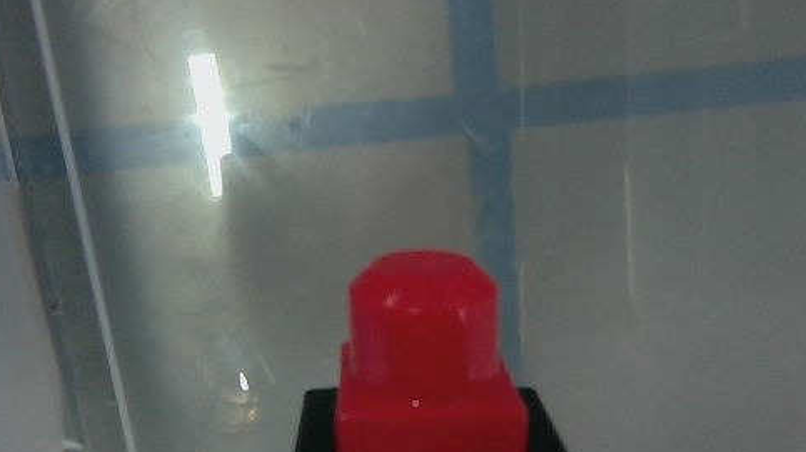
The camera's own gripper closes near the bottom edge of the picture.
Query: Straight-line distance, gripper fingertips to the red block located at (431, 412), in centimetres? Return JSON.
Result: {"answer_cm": 4.4}
